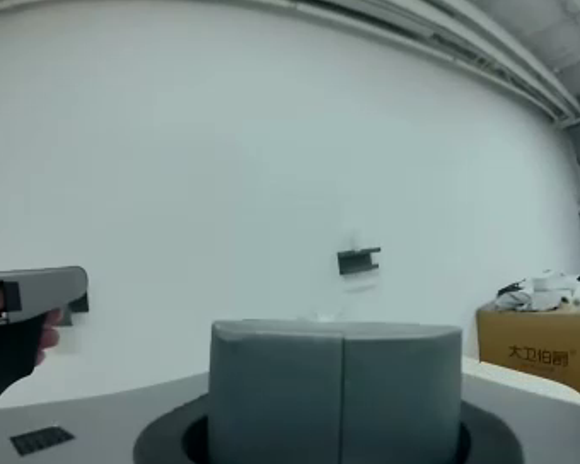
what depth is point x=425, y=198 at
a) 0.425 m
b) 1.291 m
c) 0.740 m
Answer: b)
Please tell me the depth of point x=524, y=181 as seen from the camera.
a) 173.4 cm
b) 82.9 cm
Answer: a)
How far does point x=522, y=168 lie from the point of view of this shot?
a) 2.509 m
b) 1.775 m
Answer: b)
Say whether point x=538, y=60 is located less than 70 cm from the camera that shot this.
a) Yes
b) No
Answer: b)
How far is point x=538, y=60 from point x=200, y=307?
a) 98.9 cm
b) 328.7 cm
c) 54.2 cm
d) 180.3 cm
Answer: b)
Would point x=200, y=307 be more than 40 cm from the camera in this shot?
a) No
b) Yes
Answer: b)
